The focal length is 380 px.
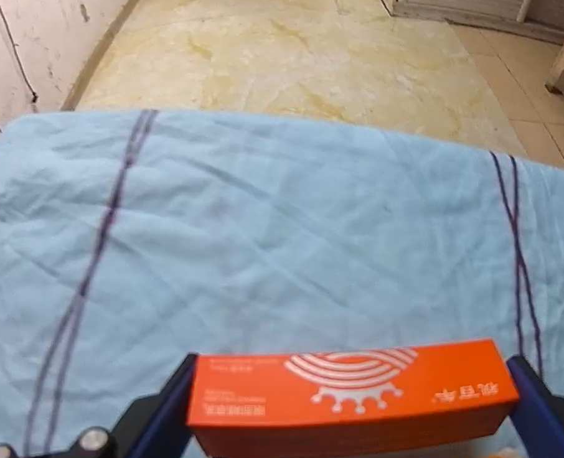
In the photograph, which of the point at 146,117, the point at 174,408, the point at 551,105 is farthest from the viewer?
the point at 551,105

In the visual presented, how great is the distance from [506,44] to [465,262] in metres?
2.100

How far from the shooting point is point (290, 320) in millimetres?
147

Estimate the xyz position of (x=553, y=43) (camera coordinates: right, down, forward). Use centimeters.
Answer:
(157.7, -120.3, 171.3)

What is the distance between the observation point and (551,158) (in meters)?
1.190

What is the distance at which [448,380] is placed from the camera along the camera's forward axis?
0.090 metres

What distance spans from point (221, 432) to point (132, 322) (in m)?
0.078

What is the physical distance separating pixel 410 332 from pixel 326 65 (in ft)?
4.958

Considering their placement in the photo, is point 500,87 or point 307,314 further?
point 500,87

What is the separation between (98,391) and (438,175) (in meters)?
0.187

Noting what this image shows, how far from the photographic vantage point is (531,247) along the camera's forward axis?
15.9cm

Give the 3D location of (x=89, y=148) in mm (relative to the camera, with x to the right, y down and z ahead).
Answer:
(-115, -48, 203)

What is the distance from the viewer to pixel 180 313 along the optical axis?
0.151 metres

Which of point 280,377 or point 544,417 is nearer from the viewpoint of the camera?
point 544,417

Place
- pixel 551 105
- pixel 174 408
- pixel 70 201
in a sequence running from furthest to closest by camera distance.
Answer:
pixel 551 105
pixel 70 201
pixel 174 408

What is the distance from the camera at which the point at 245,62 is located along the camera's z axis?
150.3cm

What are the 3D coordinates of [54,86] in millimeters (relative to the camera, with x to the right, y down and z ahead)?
(-919, -563, 1245)

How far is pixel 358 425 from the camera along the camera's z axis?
3.38 inches

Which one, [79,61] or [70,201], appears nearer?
[70,201]

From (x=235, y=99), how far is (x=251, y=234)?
130.9 centimetres

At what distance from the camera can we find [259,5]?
180.5 cm

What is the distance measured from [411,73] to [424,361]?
1587 millimetres

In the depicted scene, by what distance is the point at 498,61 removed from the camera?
1.534 m
